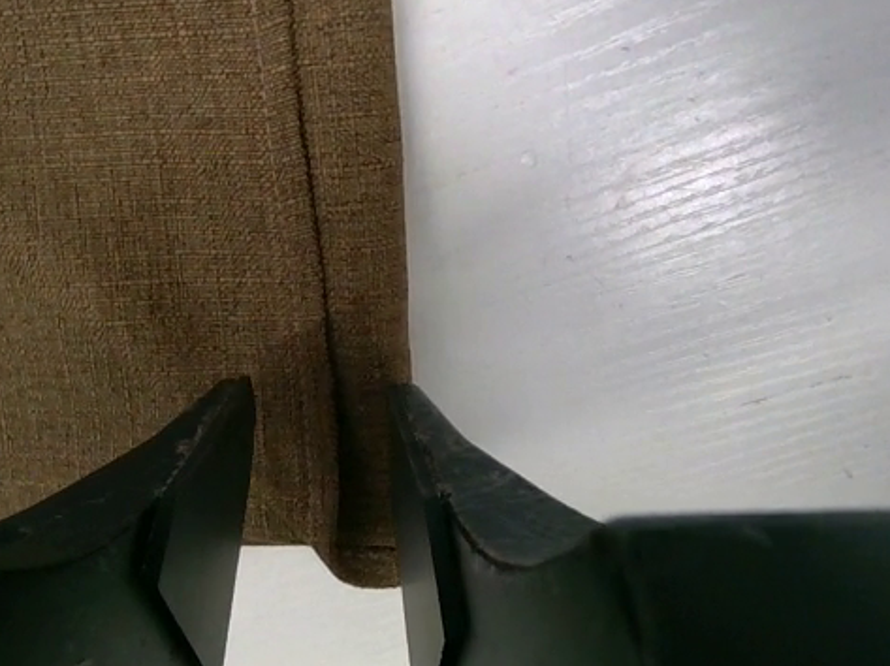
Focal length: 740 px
Relative to the TCP, is the cloth located at <70, 172> off to the right? (Y/N)

N

How far off is the cloth located at <70, 172> from whoever took this picture? Round it. Reply in plain English.

It's 16 centimeters away.

